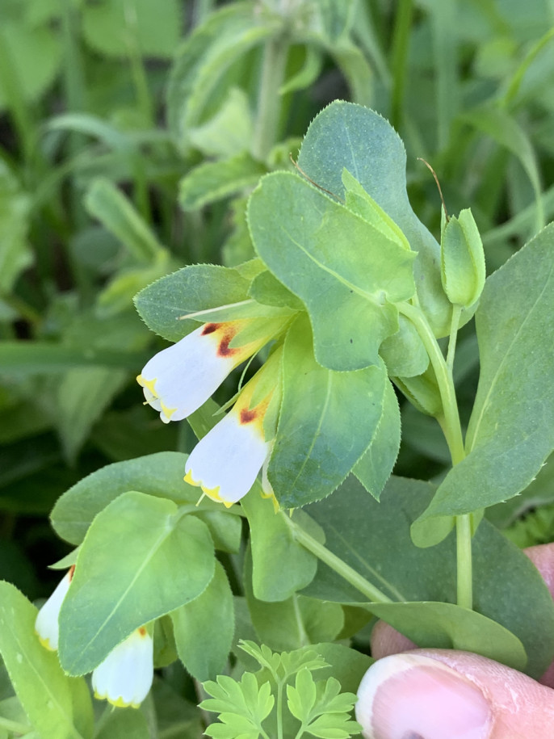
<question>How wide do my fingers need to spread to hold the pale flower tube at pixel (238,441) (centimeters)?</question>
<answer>0.8</answer>
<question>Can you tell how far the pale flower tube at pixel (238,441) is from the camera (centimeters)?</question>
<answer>13.5</answer>
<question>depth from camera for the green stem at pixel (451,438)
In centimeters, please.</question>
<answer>14.8</answer>
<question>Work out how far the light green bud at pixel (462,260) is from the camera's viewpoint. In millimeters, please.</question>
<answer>137</answer>
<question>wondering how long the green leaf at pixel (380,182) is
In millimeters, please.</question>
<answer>34</answer>
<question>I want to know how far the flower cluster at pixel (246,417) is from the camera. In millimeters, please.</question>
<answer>137</answer>
